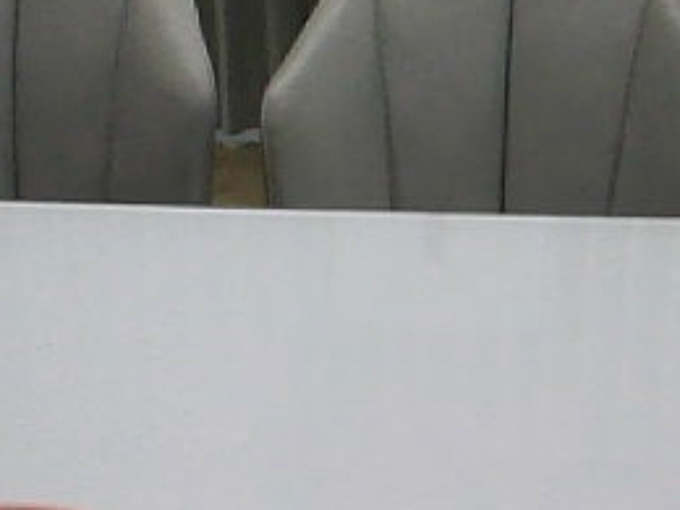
What's the z-distance of the spot at pixel 139,184 from the camera?
A) 62.4 centimeters B) 296.4 centimeters C) 136.0 centimeters D) 645.8 centimeters
Answer: C
how far the spot at pixel 51,477 from the spot at pixel 40,485
Measure in centimeters.
Answer: 0.8 centimeters
What's the camera's distance to the spot at pixel 372,500?
A) 33.9 centimeters B) 52.9 centimeters C) 14.0 centimeters D) 21.8 centimeters
Answer: B
Roughly how far is the spot at pixel 30,493 from the spot at pixel 105,432 in the actual scene?
A) 6.0 centimeters B) 10.3 centimeters C) 17.7 centimeters D) 30.4 centimeters
Answer: A
Could you work out the distance between the spot at pixel 372,500 and the spot at pixel 589,414?
A) 22.8 centimeters B) 13.2 centimeters
Answer: B
